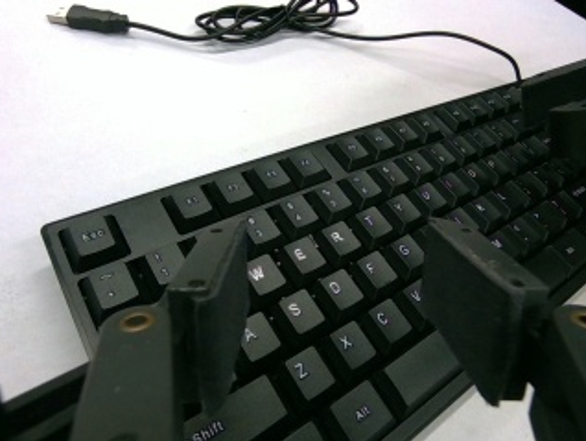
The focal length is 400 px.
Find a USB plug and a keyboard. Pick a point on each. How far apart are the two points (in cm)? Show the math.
USB plug: at (93, 23), depth: about 24.5 cm
Keyboard: at (351, 375), depth: about 13.5 cm
Difference across the image: about 22.8 cm
Depth difference = 24.5 - 13.5 = 11.0 cm
Straight-line distance = sqrt(difference across the image^2 + depth difference^2) = sqrt(22.8^2 + 11.0^2) = 25.3 cm
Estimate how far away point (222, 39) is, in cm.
26.7
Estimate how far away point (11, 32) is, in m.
0.230
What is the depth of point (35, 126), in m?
0.192
